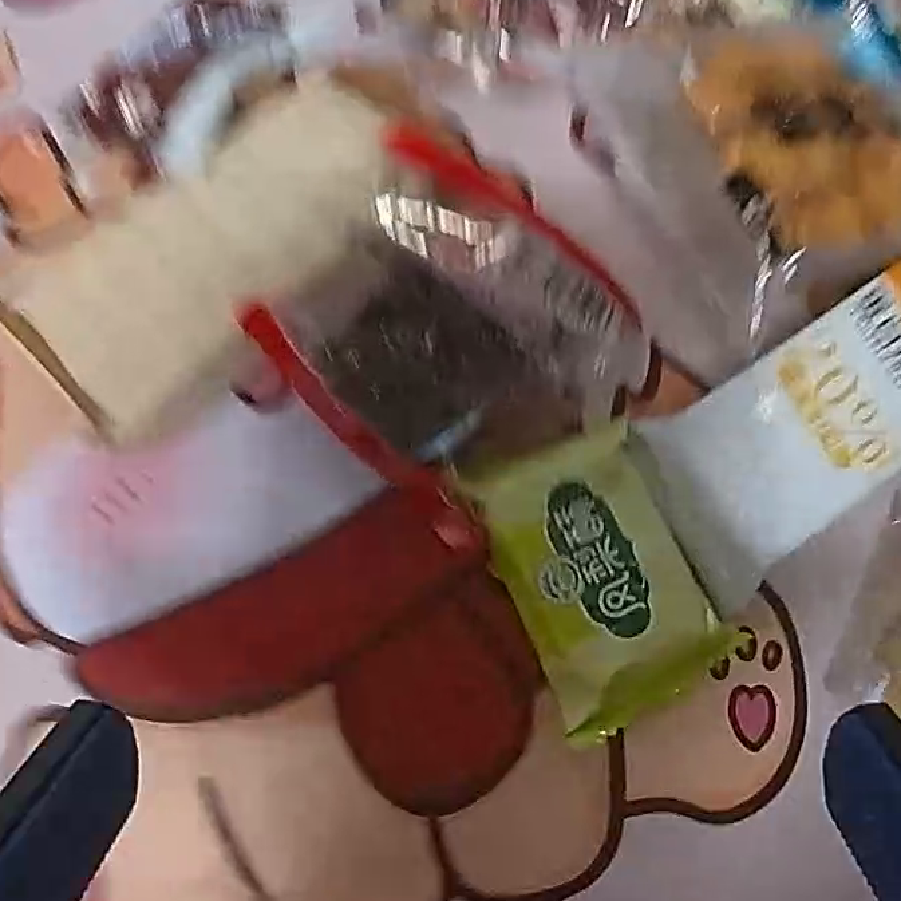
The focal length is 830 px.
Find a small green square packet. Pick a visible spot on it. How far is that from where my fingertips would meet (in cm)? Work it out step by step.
Where the fingertips would meet: at (468, 692), depth ≈ 13.1 cm
Small green square packet: at (621, 624), depth ≈ 17.7 cm
Forward = object depth − fingertip depth = 17.7 − 13.1 = 4.6 cm
Right of the fingertips ≈ 3.4 cm
Down from the fingertips ≈ -0.2 cm
Distance = √(forward² + right² + down²) = √(4.6² + 3.4² + (-0.2)²) = 5.7 cm
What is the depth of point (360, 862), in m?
0.171
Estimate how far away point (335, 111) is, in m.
0.205
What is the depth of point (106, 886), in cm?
16.1
